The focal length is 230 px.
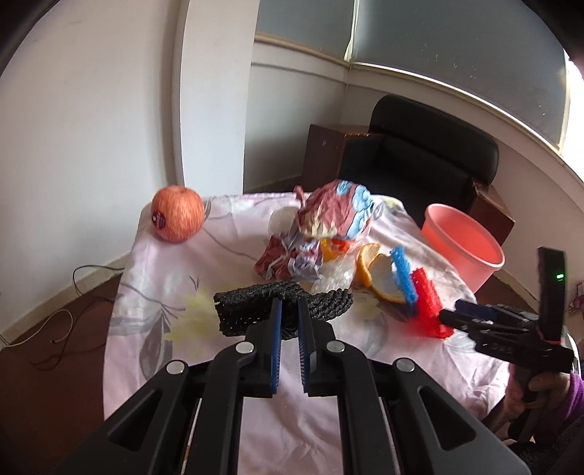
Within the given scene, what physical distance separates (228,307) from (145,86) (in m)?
0.817

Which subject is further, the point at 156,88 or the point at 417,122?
the point at 417,122

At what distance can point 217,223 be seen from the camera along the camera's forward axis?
344mm

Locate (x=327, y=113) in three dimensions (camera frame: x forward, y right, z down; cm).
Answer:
(139.2, 26.7, -95.8)

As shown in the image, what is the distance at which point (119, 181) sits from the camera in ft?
2.058

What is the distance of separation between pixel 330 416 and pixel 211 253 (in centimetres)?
24.4

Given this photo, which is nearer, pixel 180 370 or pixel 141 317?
pixel 180 370

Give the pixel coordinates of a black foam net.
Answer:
[252, 311]

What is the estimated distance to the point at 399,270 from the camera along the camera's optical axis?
0.862 ft

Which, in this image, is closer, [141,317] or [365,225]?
[141,317]

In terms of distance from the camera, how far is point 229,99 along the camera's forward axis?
2.167 feet

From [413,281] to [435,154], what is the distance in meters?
1.089

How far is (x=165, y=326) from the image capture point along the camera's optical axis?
20.0 cm

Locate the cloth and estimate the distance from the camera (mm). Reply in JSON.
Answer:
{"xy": [219, 256], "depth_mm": 291}

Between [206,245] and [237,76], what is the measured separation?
69.0 cm

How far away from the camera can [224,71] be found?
1.881 ft

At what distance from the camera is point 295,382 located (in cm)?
17.7

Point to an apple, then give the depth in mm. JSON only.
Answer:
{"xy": [178, 213], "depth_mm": 266}

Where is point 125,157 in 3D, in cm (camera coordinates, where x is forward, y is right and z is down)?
(59.6, -58.7, -32.1)

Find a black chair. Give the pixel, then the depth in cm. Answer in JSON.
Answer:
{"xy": [430, 146], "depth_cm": 96.3}

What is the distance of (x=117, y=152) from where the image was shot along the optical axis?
22.13 inches
